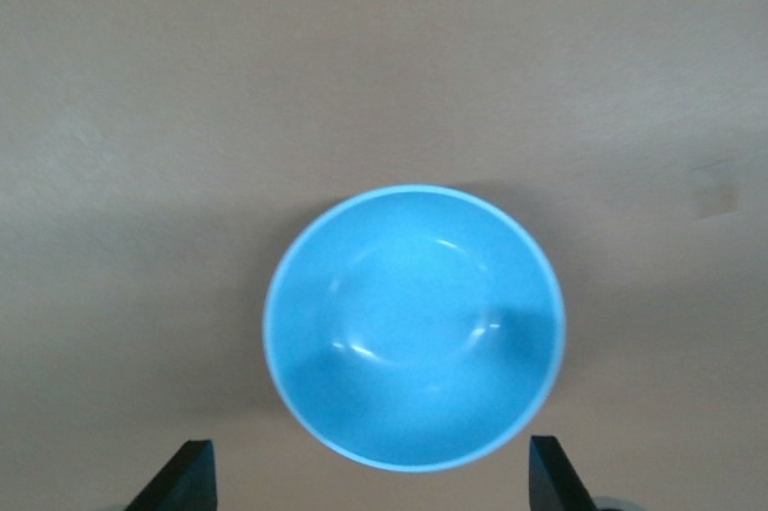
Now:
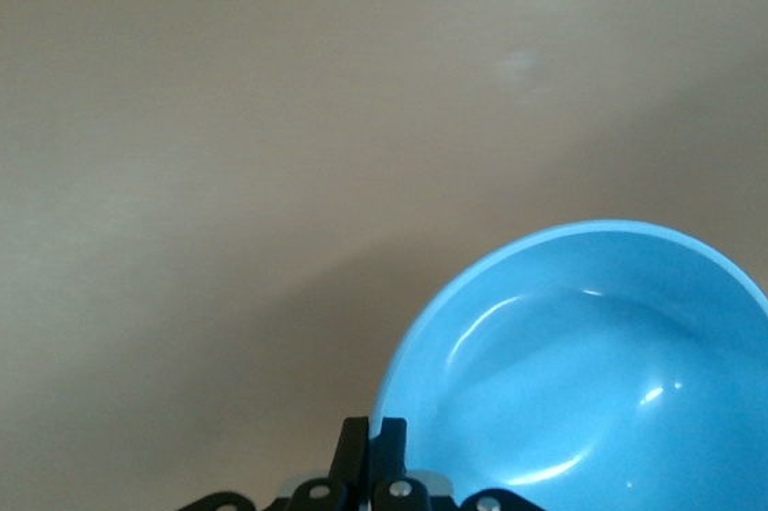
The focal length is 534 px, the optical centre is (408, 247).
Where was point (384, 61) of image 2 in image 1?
[570, 122]
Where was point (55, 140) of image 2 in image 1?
[177, 78]
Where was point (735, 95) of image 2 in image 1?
out of view
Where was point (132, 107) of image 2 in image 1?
[278, 73]
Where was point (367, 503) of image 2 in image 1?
on the gripper
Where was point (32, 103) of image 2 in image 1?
[170, 29]
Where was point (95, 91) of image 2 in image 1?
[244, 40]
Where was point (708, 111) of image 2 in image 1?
out of view
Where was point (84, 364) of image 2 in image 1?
[102, 337]
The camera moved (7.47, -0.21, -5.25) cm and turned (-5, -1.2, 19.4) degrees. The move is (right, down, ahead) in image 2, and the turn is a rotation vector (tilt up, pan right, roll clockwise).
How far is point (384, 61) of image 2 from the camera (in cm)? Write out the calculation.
Match in image 1: (570, 122)
Lens distortion: small
Without the rotation = (570, 122) rotated by (5, 1.2, -19.4) degrees = (526, 21)
Shift in x = 526 - 384 = 142 px
Pixels from centre = 526 - 408 = 118 px
Depth = (focal length · move right - pixels from centre · move ahead) / shift = (534 · 7.47 - 118 · (-5.25)) / 142 = (3988.98 - (-619.5)) / 142 = 4608.48 / 142 = 32.5 cm
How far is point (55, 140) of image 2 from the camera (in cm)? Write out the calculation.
Match in image 1: (177, 78)
Lens distortion: small
Without the rotation = (177, 78) rotated by (5, 1.2, -19.4) degrees = (133, 115)
Shift in x = 133 - 55 = 78 px
Pixels from centre = 133 - 408 = -275 px
Depth = (focal length · move right - pixels from centre · move ahead) / shift = (534 · 7.47 - (-275) · (-5.25)) / 78 = (3988.98 - 1443.75) / 78 = 2545.23 / 78 = 32.6 cm
